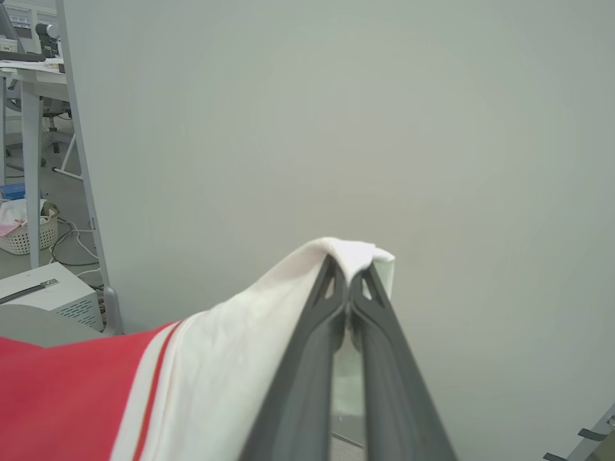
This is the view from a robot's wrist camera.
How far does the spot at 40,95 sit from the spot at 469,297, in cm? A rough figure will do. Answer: I get 142 centimetres.
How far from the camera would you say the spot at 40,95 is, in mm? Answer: The spot at 40,95 sits about 1088 millimetres away.
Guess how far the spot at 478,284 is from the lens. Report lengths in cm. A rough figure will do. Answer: 49 centimetres from the camera.
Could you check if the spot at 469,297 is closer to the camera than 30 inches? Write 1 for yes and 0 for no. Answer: 1
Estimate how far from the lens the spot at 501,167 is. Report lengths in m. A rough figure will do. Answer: Depth: 0.42 metres.
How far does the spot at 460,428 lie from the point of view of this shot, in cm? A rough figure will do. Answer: The spot at 460,428 sits about 61 centimetres away.
